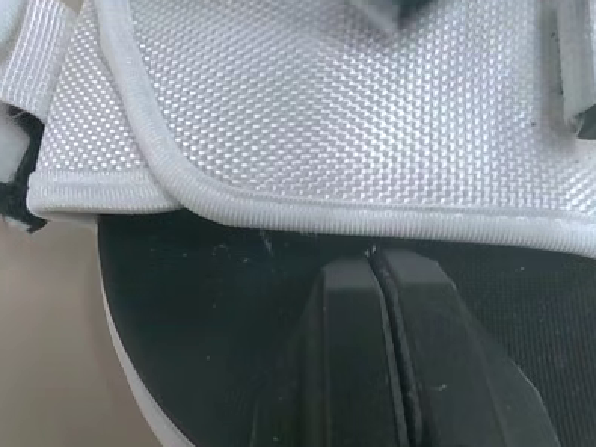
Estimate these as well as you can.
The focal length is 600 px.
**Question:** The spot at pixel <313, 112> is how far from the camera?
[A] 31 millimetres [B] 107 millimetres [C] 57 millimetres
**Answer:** [B] 107 millimetres

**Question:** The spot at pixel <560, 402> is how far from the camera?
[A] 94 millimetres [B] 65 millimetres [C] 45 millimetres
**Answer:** [A] 94 millimetres

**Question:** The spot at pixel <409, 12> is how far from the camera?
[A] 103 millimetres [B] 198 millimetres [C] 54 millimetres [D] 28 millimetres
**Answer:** [A] 103 millimetres

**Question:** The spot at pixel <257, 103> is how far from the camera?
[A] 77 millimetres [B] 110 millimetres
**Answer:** [B] 110 millimetres

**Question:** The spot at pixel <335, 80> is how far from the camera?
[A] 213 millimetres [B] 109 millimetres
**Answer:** [B] 109 millimetres

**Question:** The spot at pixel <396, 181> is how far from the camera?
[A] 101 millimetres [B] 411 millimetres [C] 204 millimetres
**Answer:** [A] 101 millimetres

